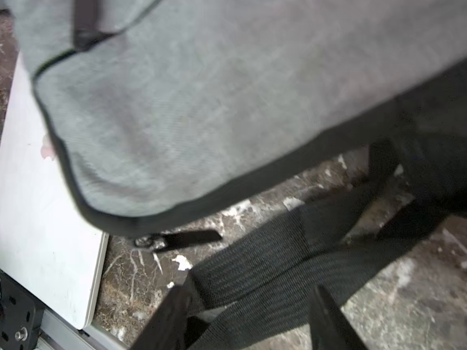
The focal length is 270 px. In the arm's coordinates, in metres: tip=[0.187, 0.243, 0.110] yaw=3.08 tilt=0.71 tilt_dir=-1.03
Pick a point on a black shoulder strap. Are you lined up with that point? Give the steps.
Black shoulder strap: at (279, 266)
Where the gripper would land, going straight down: (309, 242)
Gap right in the image ≈ -0.021 m
Gap up in the image ≈ -0.017 m
Image right, in the arm's axes = (cos(yaw), sin(yaw)) = (cos(3.08), sin(3.08)) = (-0.998, 0.062)
Image up, in the arm's axes = (-sin(yaw), cos(yaw)) = (-0.062, -0.998)
Move = gap right × image right + gap up × image up = -0.021 × (-0.998, 0.062) + (-0.017) × (-0.062, -0.998) = (0.022, 0.016) m
New position = tip + move = (0.187, 0.243) + (0.022, 0.016) = (0.209, 0.259) m
Length of the move = √(0.022² + 0.016²) = 0.027 m
Lined up (within 0.02 m)? 0.027 ≥ 0.02, so no
